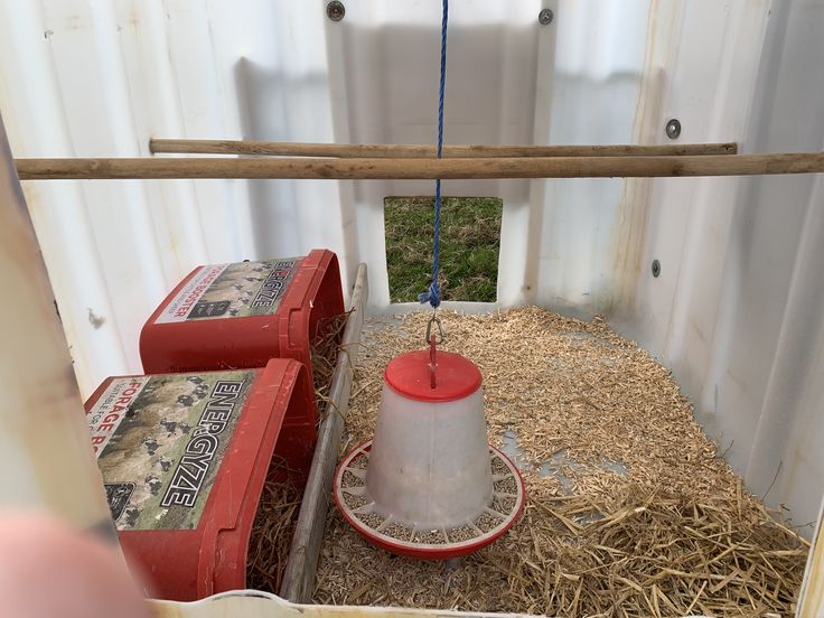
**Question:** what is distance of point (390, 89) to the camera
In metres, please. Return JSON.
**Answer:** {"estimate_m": 2.14}

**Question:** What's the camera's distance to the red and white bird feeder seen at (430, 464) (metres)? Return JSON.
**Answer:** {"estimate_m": 1.37}

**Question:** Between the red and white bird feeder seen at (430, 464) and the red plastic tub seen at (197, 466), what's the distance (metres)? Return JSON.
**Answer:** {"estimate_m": 0.33}

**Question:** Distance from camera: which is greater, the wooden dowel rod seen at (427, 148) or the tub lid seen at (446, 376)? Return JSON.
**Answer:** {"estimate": "wooden dowel rod"}

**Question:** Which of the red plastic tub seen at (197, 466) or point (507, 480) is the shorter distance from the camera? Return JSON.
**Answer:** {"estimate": "red plastic tub seen at (197, 466)"}

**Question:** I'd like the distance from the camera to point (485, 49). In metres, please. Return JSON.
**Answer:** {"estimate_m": 2.09}

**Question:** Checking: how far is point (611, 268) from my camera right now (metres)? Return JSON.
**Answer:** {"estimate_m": 2.25}

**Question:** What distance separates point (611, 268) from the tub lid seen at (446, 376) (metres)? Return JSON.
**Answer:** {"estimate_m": 0.98}

